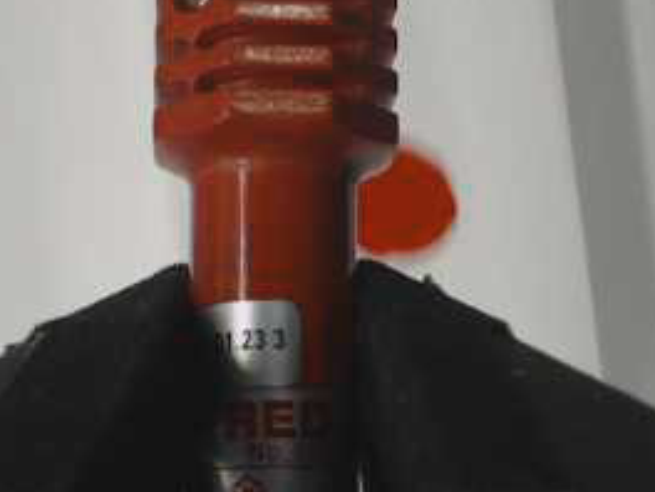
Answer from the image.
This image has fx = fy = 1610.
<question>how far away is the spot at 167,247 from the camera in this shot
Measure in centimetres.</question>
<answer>25.6 cm</answer>
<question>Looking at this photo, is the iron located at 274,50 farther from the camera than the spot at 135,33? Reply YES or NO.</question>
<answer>NO</answer>
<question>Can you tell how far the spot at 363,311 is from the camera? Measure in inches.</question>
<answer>5.7 in</answer>
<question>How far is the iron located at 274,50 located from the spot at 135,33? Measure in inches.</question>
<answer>4.3 in</answer>
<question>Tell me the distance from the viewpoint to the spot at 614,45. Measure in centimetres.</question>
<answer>25.7 cm</answer>
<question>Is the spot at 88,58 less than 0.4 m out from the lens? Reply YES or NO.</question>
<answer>YES</answer>
